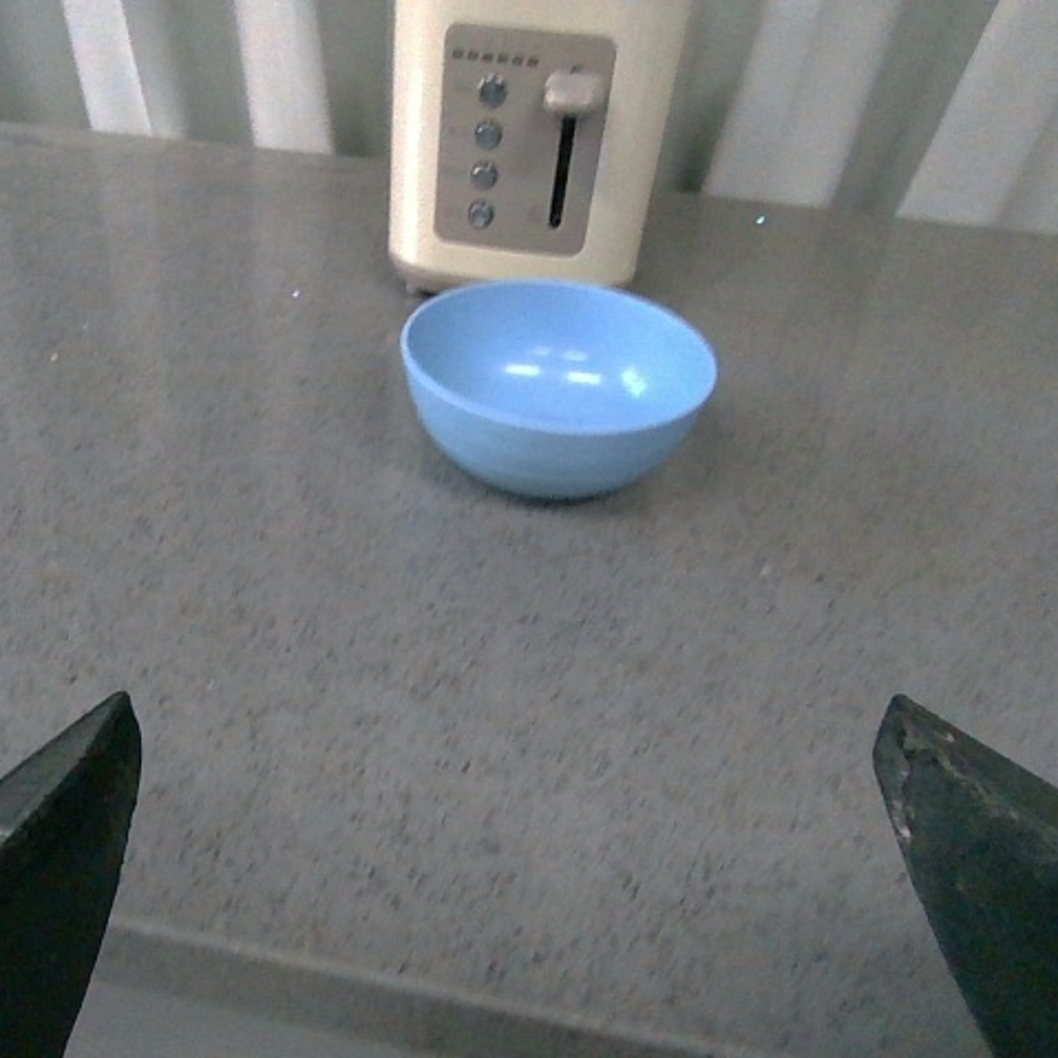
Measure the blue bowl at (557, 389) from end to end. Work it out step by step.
Physical span ≈ 12.3 cm
Opposite edges: (409, 389), (712, 389)
Span in pixels = 712 - 409 = 303 px
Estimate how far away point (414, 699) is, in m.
0.296
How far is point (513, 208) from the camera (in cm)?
47.4
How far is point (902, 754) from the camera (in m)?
0.096
